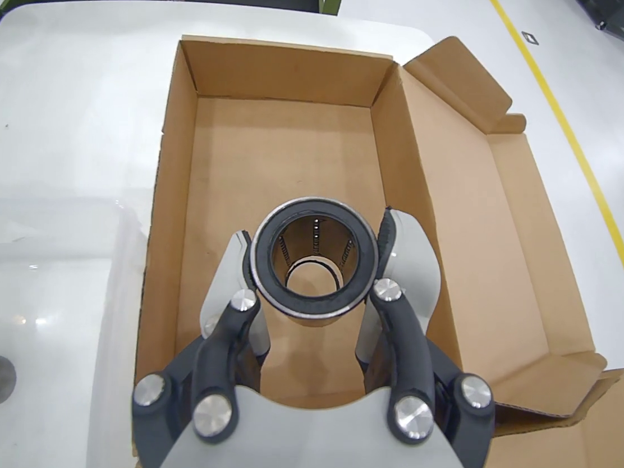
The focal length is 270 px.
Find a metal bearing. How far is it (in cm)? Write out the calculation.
Position in the image: (311, 304)
Endpoints: (281, 312), (347, 206)
Span in the image = √((347 - 281)² + (312 - 206)²) = 125 px
True span ≈ 5.1 cm
Depth = focal length · true span / span in the image = 270 · 5.1 / 125 = 11.0 cm
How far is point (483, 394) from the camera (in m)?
0.067
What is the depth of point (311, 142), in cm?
30.1
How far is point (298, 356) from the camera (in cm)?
23.1
